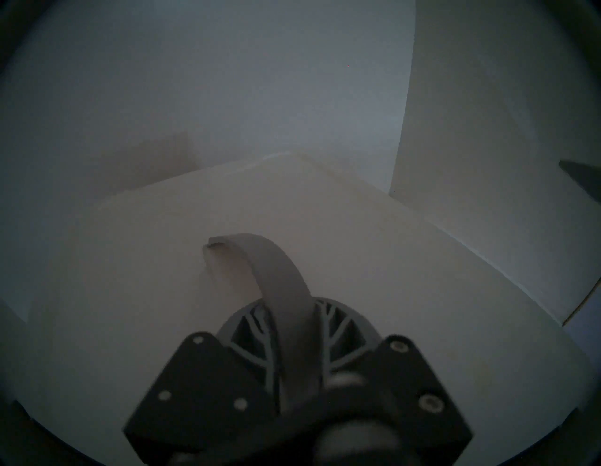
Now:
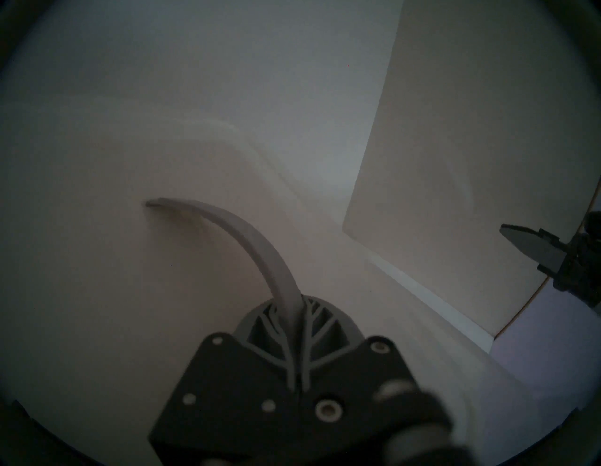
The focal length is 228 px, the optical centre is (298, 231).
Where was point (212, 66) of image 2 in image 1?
[196, 27]
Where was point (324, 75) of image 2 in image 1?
[332, 12]
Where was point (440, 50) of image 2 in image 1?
out of view
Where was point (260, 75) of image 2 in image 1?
[251, 24]
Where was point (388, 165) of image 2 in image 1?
[435, 107]
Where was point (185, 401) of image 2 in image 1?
on the gripper
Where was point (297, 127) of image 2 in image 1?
[309, 73]
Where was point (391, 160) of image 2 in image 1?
[439, 101]
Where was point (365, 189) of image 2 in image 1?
[412, 141]
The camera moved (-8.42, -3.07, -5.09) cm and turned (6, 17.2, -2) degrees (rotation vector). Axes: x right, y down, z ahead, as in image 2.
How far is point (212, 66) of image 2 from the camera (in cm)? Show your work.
In image 1: (196, 27)
Lens distortion: too large to triangulate
Estimated depth ≈ 28.2 cm
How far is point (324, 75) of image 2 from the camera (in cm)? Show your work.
In image 1: (332, 12)
Lens distortion: too large to triangulate
Estimated depth ≈ 41.1 cm
